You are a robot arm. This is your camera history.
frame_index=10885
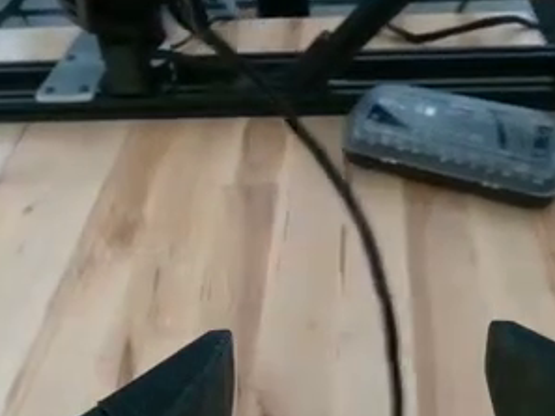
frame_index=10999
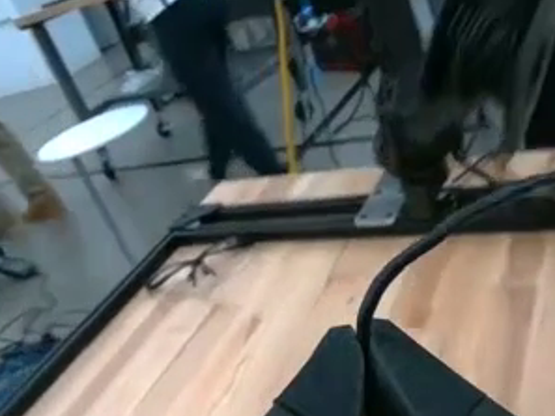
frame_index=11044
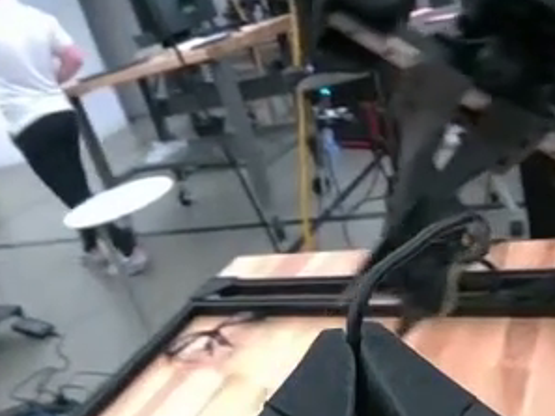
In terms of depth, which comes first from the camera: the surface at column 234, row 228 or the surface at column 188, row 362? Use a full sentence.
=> Between the surface at column 234, row 228 and the surface at column 188, row 362, the one more in the foreground is the surface at column 188, row 362.
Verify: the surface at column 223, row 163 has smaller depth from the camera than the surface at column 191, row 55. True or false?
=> False.
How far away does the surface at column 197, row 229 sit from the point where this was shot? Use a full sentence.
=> The surface at column 197, row 229 sits 3.650 m from the camera.
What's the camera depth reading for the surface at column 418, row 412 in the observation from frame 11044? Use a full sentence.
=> The surface at column 418, row 412 in the observation from frame 11044 appears at a camera distance of 0.071 m.
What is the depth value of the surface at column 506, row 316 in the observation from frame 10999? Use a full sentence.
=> The surface at column 506, row 316 in the observation from frame 10999 appears at a camera distance of 0.528 m.
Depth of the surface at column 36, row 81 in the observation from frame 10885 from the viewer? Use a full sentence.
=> The z-distance from the camera to the surface at column 36, row 81 in the observation from frame 10885 is 0.569 m.
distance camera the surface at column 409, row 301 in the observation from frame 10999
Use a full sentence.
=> Seen from the camera, the surface at column 409, row 301 in the observation from frame 10999 lies at a depth of 0.592 m.
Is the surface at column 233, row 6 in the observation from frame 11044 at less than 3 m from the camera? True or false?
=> False.
